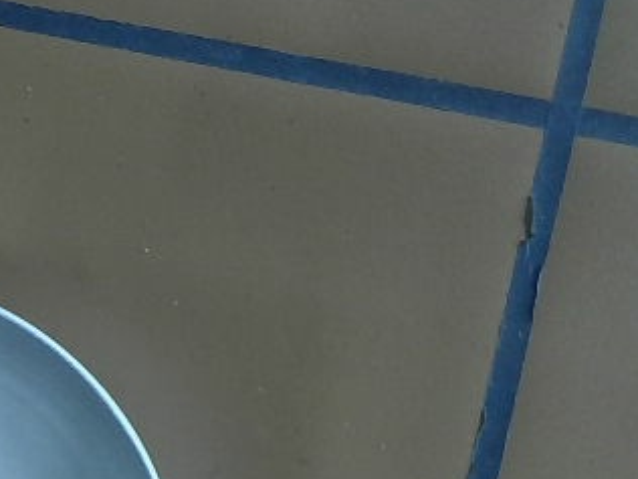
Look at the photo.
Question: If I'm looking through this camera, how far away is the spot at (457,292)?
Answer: 34 cm

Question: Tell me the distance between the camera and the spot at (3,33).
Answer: 35 cm

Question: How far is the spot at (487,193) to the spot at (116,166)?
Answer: 14 cm

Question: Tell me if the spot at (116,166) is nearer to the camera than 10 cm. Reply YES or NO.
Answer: NO

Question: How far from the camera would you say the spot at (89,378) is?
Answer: 32 cm

